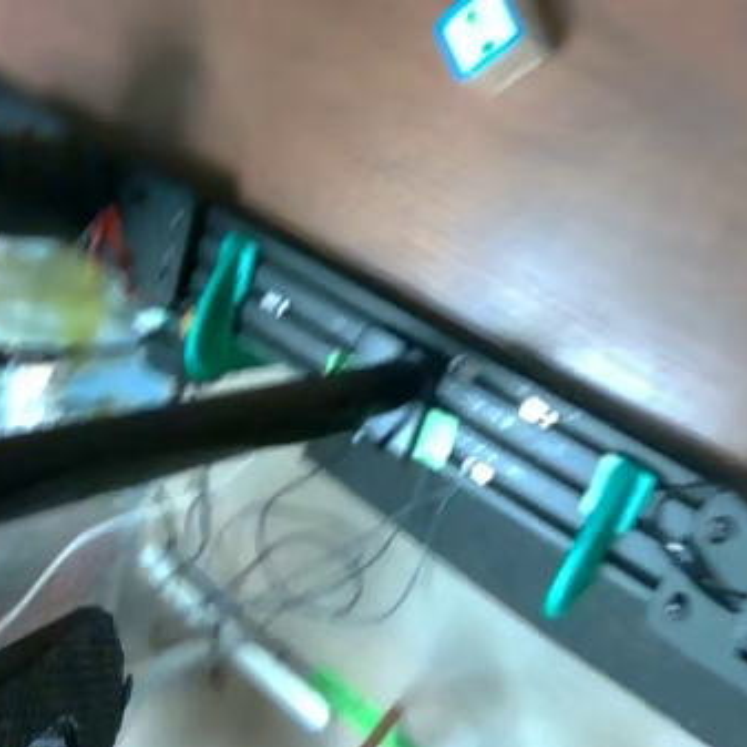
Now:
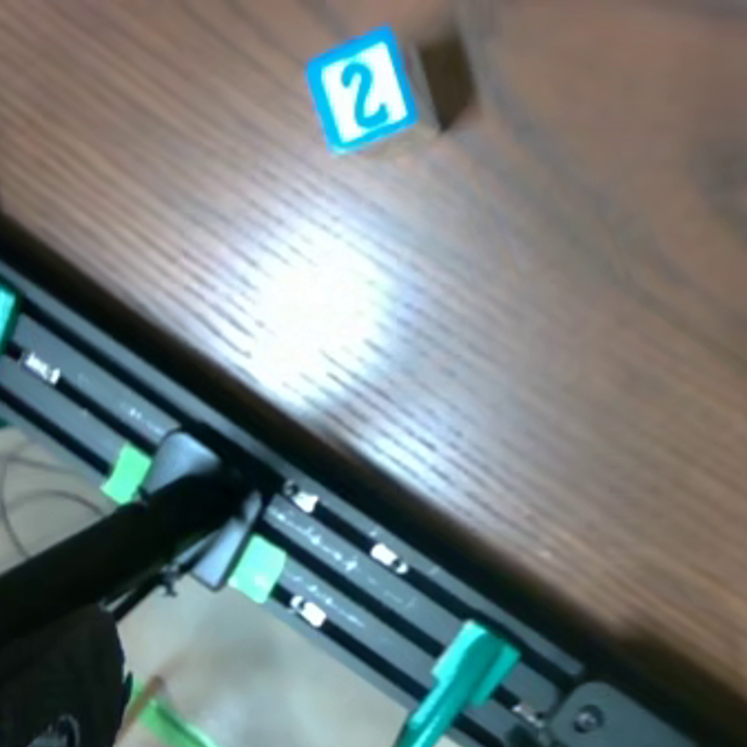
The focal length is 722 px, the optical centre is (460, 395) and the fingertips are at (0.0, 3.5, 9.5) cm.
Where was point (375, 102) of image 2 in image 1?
[487, 32]
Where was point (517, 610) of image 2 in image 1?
[649, 441]
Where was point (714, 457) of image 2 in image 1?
out of view
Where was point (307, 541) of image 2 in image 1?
[473, 406]
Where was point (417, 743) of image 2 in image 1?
[571, 568]
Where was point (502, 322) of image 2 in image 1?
[616, 199]
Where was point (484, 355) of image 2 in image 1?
[603, 231]
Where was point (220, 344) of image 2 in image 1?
[400, 261]
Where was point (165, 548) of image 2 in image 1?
[348, 414]
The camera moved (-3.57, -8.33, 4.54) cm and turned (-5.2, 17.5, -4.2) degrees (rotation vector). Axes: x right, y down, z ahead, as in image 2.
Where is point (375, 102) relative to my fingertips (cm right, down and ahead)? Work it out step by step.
In image 1: (487, 32)
Lens distortion: small
Without the rotation = (487, 32) rotated by (5.2, -17.5, 4.2) degrees = (289, -73)
Disparity in y = -73 - 102 = -175 px
Pixels from centre = -73 - 395 = -468 px
Depth = (focal length * move down - pixels from centre * move ahead) / disparity = (722 * (-8.33) - (-468) * 4.54) / (-175) = (-6014.26 - (-2124.72)) / (-175) = -3889.54 / (-175) = 22.2 cm
Right of the camera = (x - centre x) * depth / focal length = (375 - 460) * 22.2 / 722 = -2.6 cm
Down from the camera = (y - centre y) * depth / focal length = (102 - 395) * 22.2 / 722 = -9.0 cm
From the fingertips = (right, down, depth) - fingertips = (-2.6, -9.0, 22.2) - (0.0, 3.5, 9.5) = (-2.6, -12.5, 12.7) cm
If I closed now, would that point be between the fingertips? no
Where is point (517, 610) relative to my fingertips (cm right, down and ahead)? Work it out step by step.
In image 1: (649, 441)
Lens distortion: small
Without the rotation = (649, 441) rotated by (5.2, -17.5, 4.2) degrees = (423, 380)
Disparity in y = 380 - 610 = -230 px
Pixels from centre = 380 - 395 = -15 px
Depth = (focal length * move down - pixels from centre * move ahead) / disparity = (722 * (-8.33) - (-15) * 4.54) / (-230) = (-6014.26 - (-68.1)) / (-230) = -5946.16 / (-230) = 25.9 cm
Right of the camera = (x - centre x) * depth / focal length = (517 - 460) * 25.9 / 722 = 2.0 cm
Down from the camera = (y - centre y) * depth / focal length = (610 - 395) * 25.9 / 722 = 7.7 cm
From the fingertips = (right, down, depth) - fingertips = (2.0, 7.7, 25.9) - (0.0, 3.5, 9.5) = (2.0, 4.2, 16.4) cm
If I closed now, would that point be between the fingertips? no
